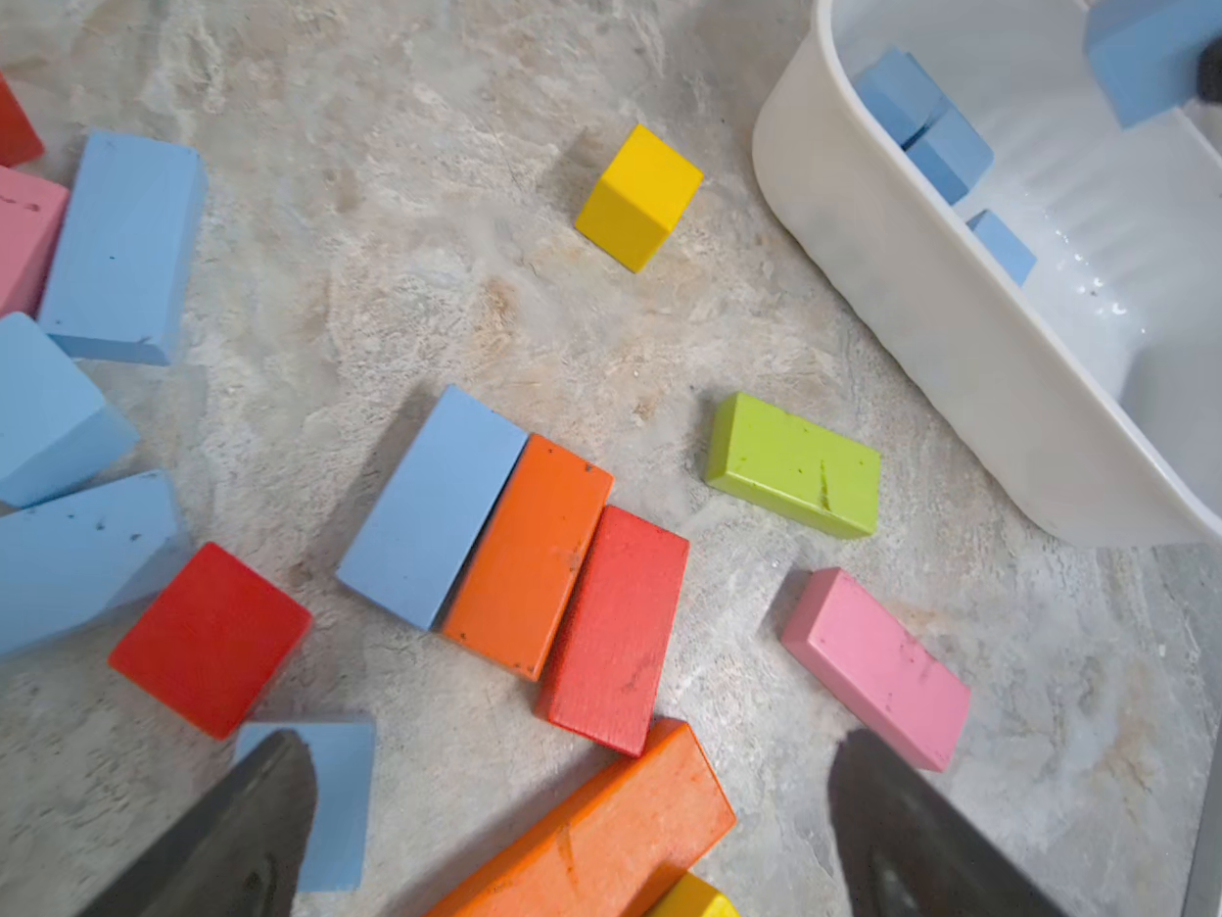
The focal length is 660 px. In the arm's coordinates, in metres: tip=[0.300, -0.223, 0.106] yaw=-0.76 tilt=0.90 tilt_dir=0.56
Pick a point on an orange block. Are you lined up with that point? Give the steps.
Orange block: pixel (535, 544)
Where the gripper would land if lowered vertically: (472, 713)
Error right in the image ≈ 0.013 m
Error up in the image ≈ 0.040 m
Image right, in the arm's axes = (cos(yaw), sin(yaw)) = (cos(-0.76), sin(-0.76)) = (0.725, -0.689)
Image up, in the arm's axes = (-sin(yaw), cos(yaw)) = (0.689, 0.725)
Move = error right × image right + error up × image up = 0.013 × (0.725, -0.689) + 0.040 × (0.689, 0.725) = (0.037, 0.020) m
New position = tip + move = (0.300, -0.223) + (0.037, 0.020) = (0.337, -0.203) m
Length of the move = √(0.037² + 0.020²) = 0.042 m
Lined up (within 0.02 m)? 0.042 ≥ 0.02, so no
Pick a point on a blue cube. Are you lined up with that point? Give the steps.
Blue cube: pixel (1154, 25)
Where the gripper would land if lowered vertically: (472, 713)
Error right in the image ≈ 0.181 m
Error up in the image ≈ 0.179 m
Image right, in the arm's axes = (cos(yaw), sin(yaw)) = (cos(-0.76), sin(-0.76)) = (0.725, -0.689)
Image up, in the arm's axes = (-sin(yaw), cos(yaw)) = (0.689, 0.725)
Move = error right × image right + error up × image up = 0.181 × (0.725, -0.689) + 0.179 × (0.689, 0.725) = (0.255, 0.005) m
New position = tip + move = (0.300, -0.223) + (0.255, 0.005) = (0.555, -0.218) m
Length of the move = √(0.255² + 0.005²) = 0.255 m
Lined up (within 0.02 m)? 0.255 ≥ 0.02, so no
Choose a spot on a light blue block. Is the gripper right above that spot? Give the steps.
Light blue block: pixel (129, 230)
Where the gripper would land if lowered vertically: (472, 713)
Error right in the image ≈ -0.102 m
Error up in the image ≈ 0.113 m
Image right, in the arm's axes = (cos(yaw), sin(yaw)) = (cos(-0.76), sin(-0.76)) = (0.725, -0.689)
Image up, in the arm's axes = (-sin(yaw), cos(yaw)) = (0.689, 0.725)
Move = error right × image right + error up × image up = -0.102 × (0.725, -0.689) + 0.113 × (0.689, 0.725) = (0.004, 0.152) m
New position = tip + move = (0.300, -0.223) + (0.004, 0.152) = (0.304, -0.071) m
Length of the move = √(0.004² + 0.152²) = 0.152 m
Lined up (within 0.02 m)? 0.152 ≥ 0.02, so no
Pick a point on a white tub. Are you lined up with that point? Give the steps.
White tub: pixel (1142, 389)
Where the gripper would land if lowered vertically: (472, 713)
Error right in the image ≈ 0.309 m
Error up in the image ≈ 0.123 m
Image right, in the arm's axes = (cos(yaw), sin(yaw)) = (cos(-0.76), sin(-0.76)) = (0.725, -0.689)
Image up, in the arm's axes = (-sin(yaw), cos(yaw)) = (0.689, 0.725)
Move = error right × image right + error up × image up = 0.309 × (0.725, -0.689) + 0.123 × (0.689, 0.725) = (0.309, -0.124) m
New position = tip + move = (0.300, -0.223) + (0.309, -0.124) = (0.609, -0.347) m
Length of the move = √(0.309² + (-0.124)²) = 0.333 m
Lined up (within 0.02 m)? 0.333 ≥ 0.02, so no
